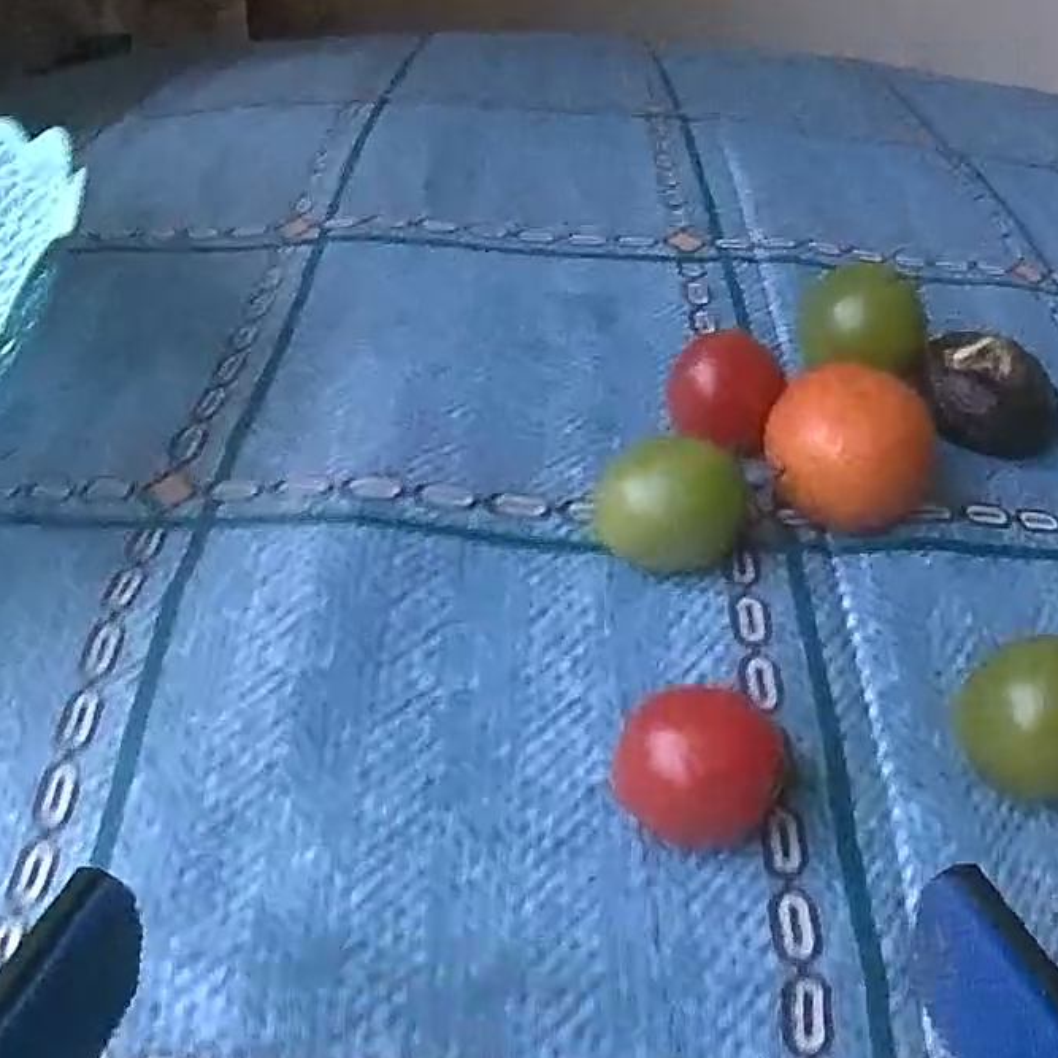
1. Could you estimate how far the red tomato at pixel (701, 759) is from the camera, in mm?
It's about 147 mm away.
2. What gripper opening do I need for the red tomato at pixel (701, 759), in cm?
Just about 2.6 cm.
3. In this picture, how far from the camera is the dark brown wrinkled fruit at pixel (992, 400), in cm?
22.0 cm from the camera.
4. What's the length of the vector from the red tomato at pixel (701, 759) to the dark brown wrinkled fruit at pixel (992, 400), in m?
Best guess: 0.138 m.
